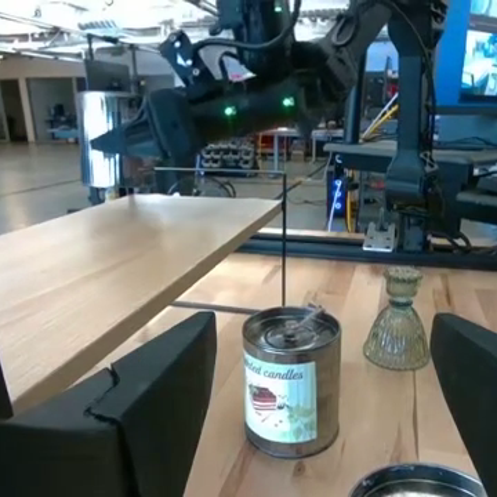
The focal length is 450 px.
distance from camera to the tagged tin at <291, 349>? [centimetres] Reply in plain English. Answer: The estimated depth of the tagged tin at <291, 349> from the camera is 29.9 cm.
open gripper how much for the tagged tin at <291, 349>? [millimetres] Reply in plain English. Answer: Measured across, the tagged tin at <291, 349> comes to 66 mm.
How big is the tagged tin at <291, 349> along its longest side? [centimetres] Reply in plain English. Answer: The physical length of the tagged tin at <291, 349> comes to roughly 10.7 cm.
